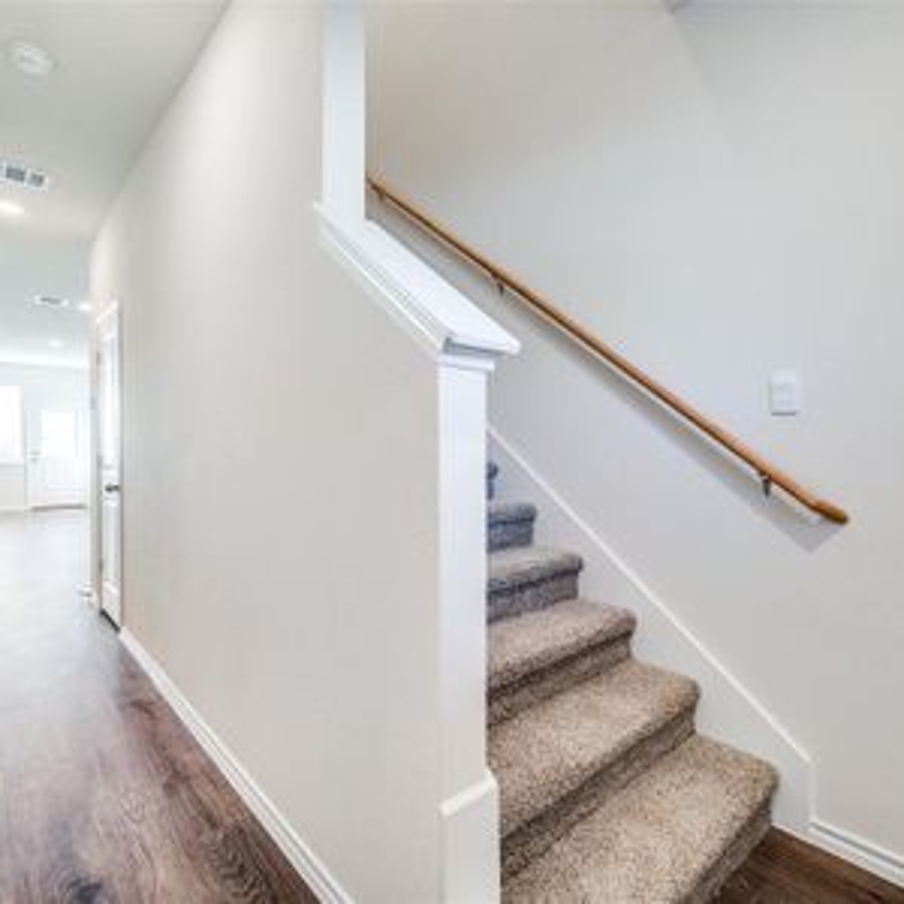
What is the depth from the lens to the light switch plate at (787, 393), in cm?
168.3
